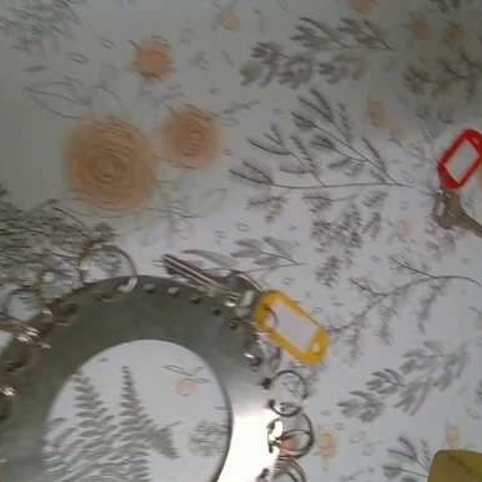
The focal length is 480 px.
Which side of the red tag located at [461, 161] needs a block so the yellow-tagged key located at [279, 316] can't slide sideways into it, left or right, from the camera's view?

left

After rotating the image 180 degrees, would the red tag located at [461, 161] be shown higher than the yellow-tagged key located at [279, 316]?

no

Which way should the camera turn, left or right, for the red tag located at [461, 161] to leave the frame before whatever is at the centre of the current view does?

left

